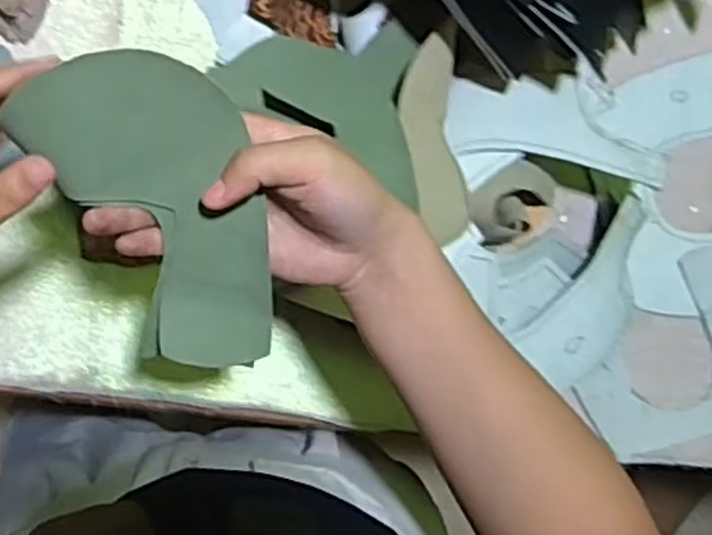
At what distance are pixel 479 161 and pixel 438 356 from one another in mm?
197

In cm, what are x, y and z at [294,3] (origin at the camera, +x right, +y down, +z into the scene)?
(-4.6, -19.2, 56.0)

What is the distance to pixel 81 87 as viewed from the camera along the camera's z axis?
0.951ft

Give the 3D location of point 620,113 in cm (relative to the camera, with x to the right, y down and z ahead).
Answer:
(18.1, -11.4, 61.7)

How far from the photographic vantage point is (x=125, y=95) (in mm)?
301

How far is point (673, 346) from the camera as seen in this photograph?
623 millimetres

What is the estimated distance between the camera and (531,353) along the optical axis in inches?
23.00

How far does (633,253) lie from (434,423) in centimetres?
27.0

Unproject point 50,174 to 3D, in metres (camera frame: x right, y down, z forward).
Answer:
(-0.128, -0.039, 0.310)

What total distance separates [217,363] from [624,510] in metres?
0.196

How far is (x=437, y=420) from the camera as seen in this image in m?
0.401

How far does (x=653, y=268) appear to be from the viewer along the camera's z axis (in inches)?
24.33

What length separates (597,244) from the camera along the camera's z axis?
1.964 feet

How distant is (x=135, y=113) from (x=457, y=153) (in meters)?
0.283

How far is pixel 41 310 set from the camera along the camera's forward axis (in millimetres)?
533

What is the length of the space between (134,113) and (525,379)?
0.729ft

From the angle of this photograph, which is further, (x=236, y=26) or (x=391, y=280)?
(x=236, y=26)

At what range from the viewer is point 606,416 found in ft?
1.990

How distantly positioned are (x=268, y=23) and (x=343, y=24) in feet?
0.176
